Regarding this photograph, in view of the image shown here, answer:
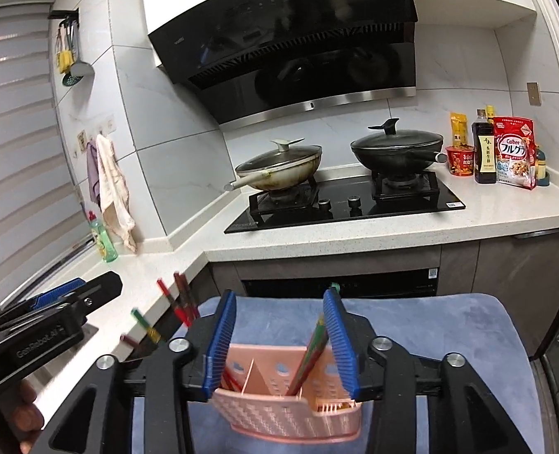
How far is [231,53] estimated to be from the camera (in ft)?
2.338

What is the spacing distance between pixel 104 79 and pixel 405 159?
100.3cm

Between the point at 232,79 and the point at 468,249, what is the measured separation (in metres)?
1.009

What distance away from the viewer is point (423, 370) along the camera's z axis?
0.215ft

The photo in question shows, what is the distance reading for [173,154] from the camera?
0.855 metres

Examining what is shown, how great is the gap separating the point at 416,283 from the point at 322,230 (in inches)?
12.28

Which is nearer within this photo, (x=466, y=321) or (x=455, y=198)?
(x=466, y=321)

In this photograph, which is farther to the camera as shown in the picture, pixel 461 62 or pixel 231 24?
pixel 461 62

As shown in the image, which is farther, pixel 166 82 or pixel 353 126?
pixel 353 126

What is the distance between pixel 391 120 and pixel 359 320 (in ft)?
2.664

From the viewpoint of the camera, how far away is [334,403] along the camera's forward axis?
286 millimetres

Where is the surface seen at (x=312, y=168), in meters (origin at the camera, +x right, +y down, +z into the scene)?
(0.112, -0.198, 0.849)

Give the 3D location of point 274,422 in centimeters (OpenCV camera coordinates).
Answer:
(-0.6, 21.9, 22.6)

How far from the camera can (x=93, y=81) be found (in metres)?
0.612

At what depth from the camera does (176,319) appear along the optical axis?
602 millimetres

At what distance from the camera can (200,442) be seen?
26.4cm

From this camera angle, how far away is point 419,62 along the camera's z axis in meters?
0.803

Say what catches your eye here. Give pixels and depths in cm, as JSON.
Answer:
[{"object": "blue mat", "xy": [443, 327], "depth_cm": 35.6}, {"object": "pink divided utensil holder", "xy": [286, 418], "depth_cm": 21.8}]
